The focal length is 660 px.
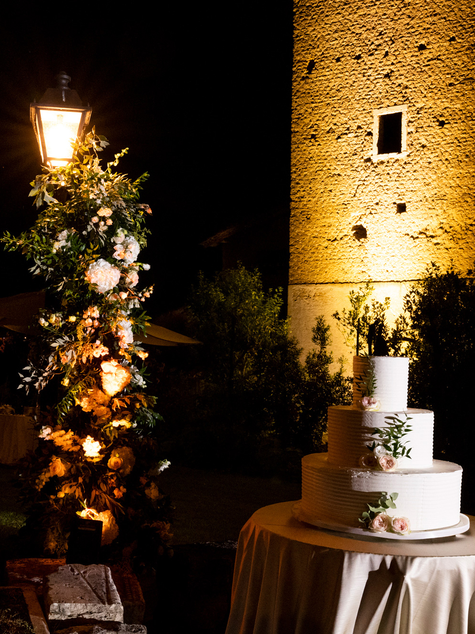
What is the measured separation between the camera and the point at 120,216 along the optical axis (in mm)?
4984

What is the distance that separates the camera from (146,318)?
16.6 ft

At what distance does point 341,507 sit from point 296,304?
1091cm

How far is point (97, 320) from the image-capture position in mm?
4805

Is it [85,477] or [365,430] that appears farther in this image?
[85,477]

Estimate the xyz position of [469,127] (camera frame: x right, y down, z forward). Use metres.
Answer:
(4.44, -3.63, 12.63)

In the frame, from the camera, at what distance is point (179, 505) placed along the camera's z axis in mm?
8602

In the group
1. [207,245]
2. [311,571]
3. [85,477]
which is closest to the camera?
[311,571]

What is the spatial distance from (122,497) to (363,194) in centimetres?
1046

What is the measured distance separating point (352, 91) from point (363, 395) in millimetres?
11569

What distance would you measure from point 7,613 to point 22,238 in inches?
104

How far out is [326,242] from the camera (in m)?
14.3

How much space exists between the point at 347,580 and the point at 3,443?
8.07 m

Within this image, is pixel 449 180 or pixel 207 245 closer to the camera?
pixel 449 180

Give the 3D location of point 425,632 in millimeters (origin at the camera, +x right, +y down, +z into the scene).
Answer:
(897, 1506, 3150)

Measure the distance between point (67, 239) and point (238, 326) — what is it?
8.30 metres

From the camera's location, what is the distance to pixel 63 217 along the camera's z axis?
4.89 meters

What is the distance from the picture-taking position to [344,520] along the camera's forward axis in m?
3.57

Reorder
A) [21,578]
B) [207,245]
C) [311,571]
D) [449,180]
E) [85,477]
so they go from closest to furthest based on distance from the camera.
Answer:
[311,571], [21,578], [85,477], [449,180], [207,245]

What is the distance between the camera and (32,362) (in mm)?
4758

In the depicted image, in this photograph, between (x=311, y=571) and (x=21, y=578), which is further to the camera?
(x=21, y=578)

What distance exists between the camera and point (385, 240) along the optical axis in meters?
13.5

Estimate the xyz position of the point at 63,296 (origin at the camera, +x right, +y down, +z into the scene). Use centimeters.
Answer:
(-129, -15, 486)
